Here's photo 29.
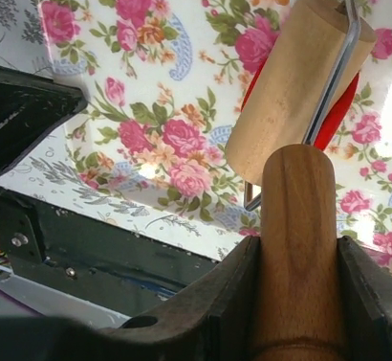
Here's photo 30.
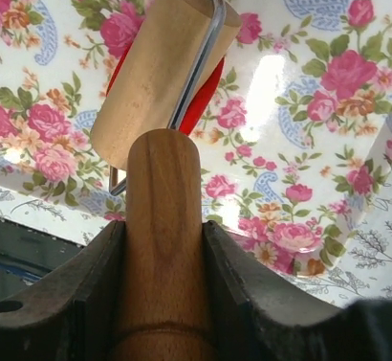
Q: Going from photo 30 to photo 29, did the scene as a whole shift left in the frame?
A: no
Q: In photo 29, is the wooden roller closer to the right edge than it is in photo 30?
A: yes
